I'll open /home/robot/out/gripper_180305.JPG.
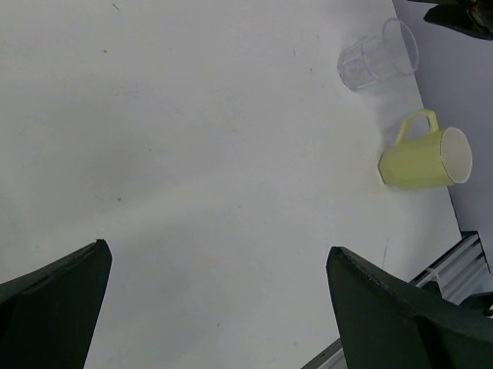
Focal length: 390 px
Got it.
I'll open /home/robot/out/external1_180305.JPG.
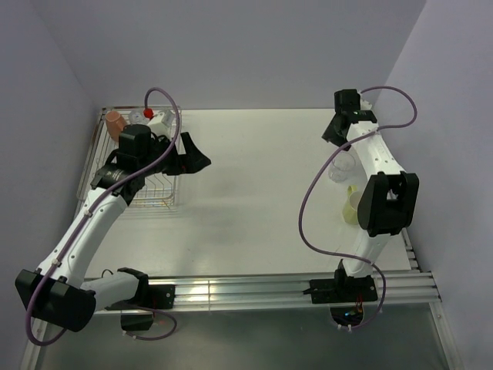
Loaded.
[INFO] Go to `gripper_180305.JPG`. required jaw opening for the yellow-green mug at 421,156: 12 centimeters.
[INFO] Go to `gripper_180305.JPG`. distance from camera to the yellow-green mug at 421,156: 55 centimeters.
